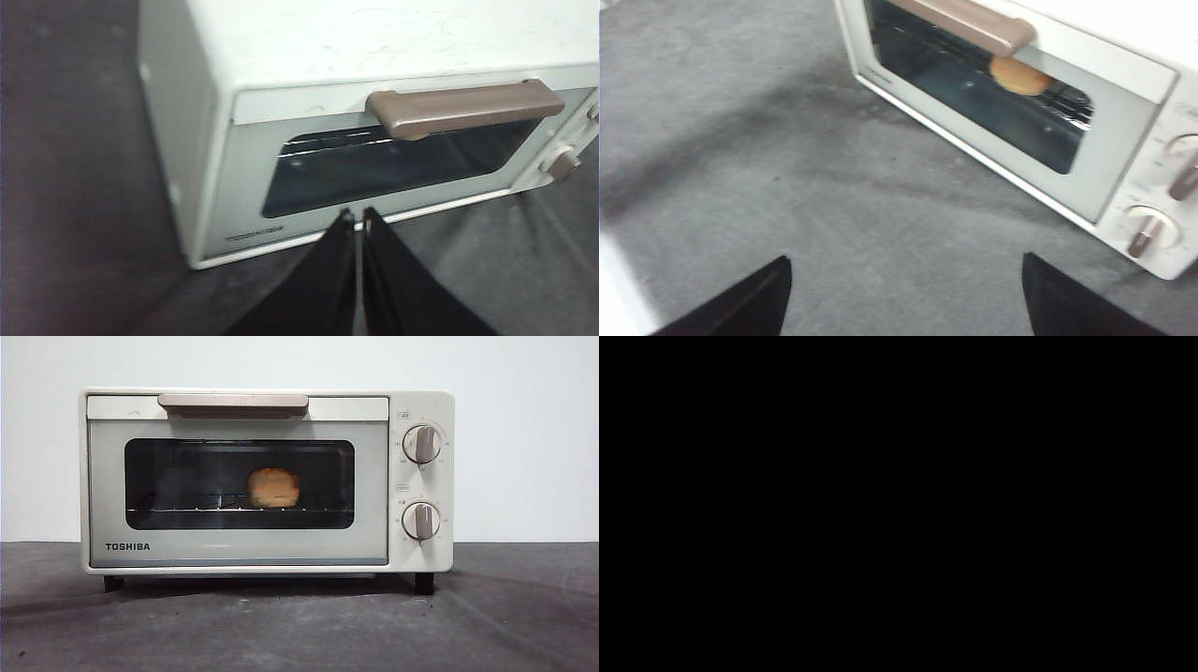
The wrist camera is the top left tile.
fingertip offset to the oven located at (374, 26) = 0.009 m right, 0.011 m up, 0.180 m forward
